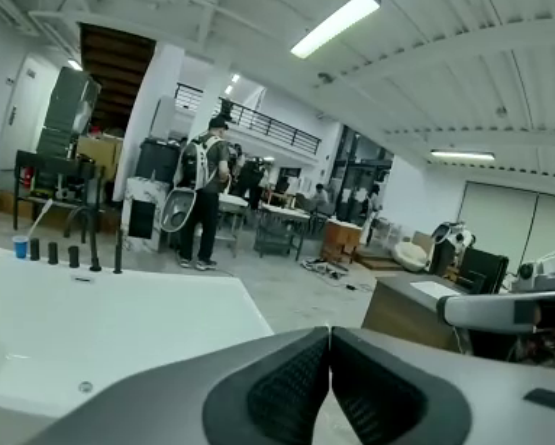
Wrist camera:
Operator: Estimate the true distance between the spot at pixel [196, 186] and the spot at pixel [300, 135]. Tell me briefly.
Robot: Around 382 centimeters, point to point.
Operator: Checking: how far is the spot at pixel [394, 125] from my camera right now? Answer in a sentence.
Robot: It's roughly 357 centimeters from the lens.
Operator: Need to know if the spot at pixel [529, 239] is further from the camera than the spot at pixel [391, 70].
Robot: yes
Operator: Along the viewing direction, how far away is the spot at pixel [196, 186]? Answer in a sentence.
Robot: The camera is 225 centimeters from the spot at pixel [196, 186].
